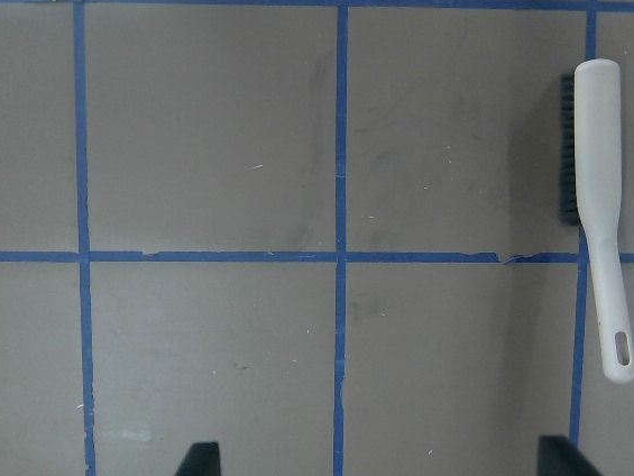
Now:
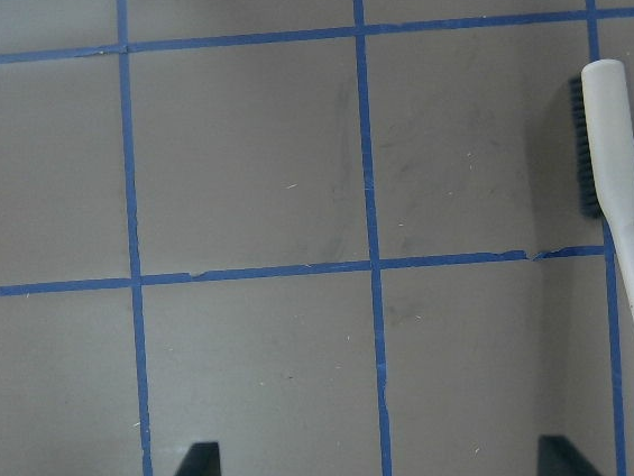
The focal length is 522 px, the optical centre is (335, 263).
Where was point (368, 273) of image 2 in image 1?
[333, 265]
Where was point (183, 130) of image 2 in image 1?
[142, 96]
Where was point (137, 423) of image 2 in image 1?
[80, 405]
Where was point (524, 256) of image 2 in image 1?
[496, 259]
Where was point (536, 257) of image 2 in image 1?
[509, 261]
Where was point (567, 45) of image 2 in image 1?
[563, 37]
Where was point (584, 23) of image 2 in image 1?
[583, 14]
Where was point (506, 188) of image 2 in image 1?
[484, 186]
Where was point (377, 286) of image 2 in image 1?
[341, 280]
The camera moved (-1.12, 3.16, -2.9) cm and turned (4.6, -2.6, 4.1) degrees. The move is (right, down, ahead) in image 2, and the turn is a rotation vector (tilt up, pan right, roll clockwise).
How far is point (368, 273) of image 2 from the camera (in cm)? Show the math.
Match in image 1: (333, 265)
Lens distortion: small
Without the rotation = (333, 265) rotated by (-4.6, 2.6, -4.1) degrees = (358, 306)
Parallax in y = 306 - 273 = 33 px
Pixels from centre = 306 - 263 = 43 px
Depth = (focal length * move down - pixels from centre * move ahead) / parallax = (522 * 3.16 - 43 * (-2.9)) / 33 = (1649.52 - (-124.7)) / 33 = 1774.22 / 33 = 53.8 cm
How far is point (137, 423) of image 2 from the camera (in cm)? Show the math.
Match in image 1: (80, 405)
Lens distortion: small
Without the rotation = (80, 405) rotated by (-4.6, 2.6, -4.1) degrees = (115, 465)
Parallax in y = 465 - 423 = 42 px
Pixels from centre = 465 - 263 = 202 px
Depth = (focal length * move down - pixels from centre * move ahead) / parallax = (522 * 3.16 - 202 * (-2.9)) / 42 = (1649.52 - (-585.8)) / 42 = 2235.32 / 42 = 53.2 cm
